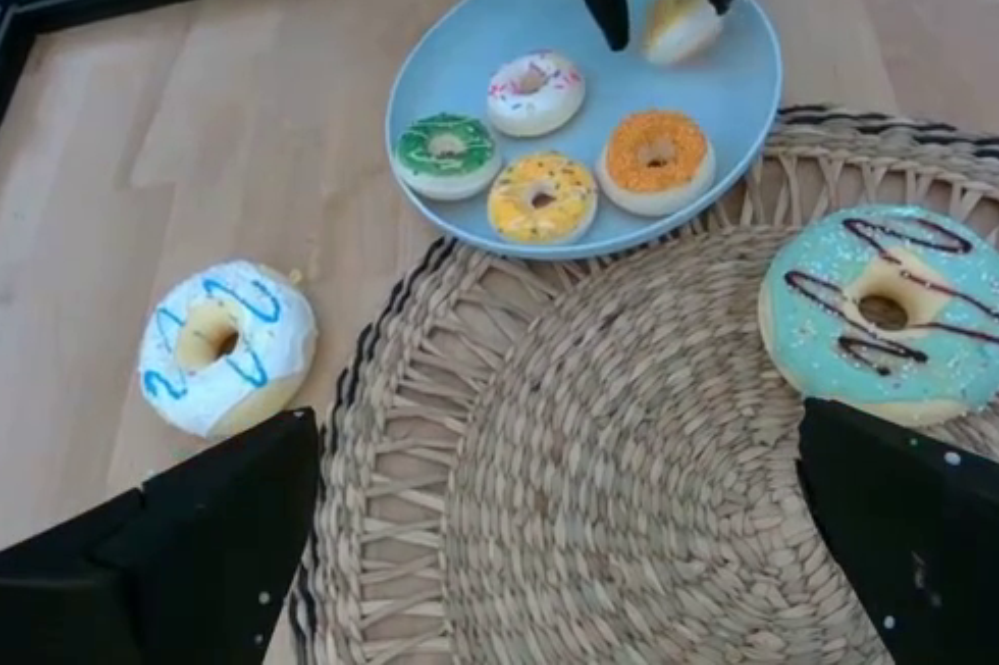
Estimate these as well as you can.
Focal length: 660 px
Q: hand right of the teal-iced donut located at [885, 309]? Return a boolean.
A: false
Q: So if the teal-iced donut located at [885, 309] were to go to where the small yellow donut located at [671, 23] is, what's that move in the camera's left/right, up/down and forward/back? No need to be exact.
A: left 63 millimetres, then up 131 millimetres, then forward 60 millimetres
